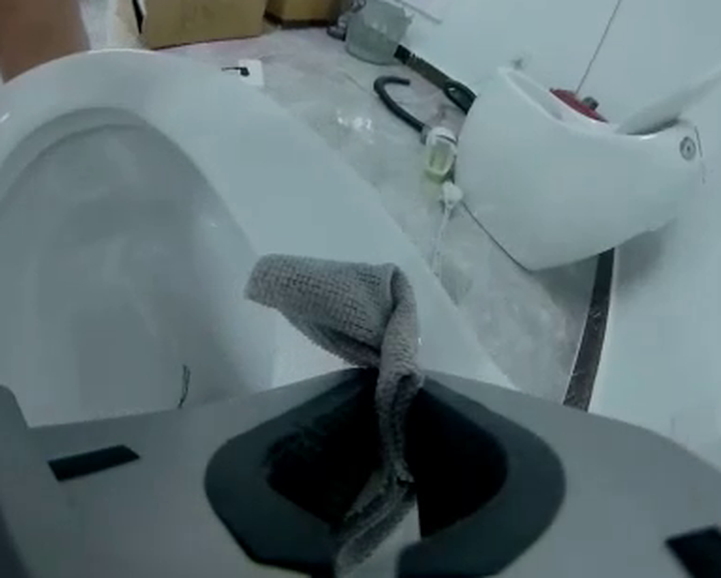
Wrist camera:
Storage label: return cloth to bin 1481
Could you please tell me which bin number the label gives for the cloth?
The label gives bin 1481.
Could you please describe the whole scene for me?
A dark gripper at the bottom of the view holds a piece of fabric beside a large, smooth white basin. Behind it, a white curved fixture is mounted by the wall on the right, with a pale floor beneath it. Cardboard boxes and a clear container sit on the floor towards the back.
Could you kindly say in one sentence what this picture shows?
It shows a close-up view from a gripper holding a grey cloth next to a white basin, with a white wall fixture in the background.
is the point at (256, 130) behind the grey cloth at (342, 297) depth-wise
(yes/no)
Yes.
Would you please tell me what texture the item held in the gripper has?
It has a fine, grid-like woven texture.
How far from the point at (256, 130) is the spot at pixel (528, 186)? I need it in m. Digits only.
0.744
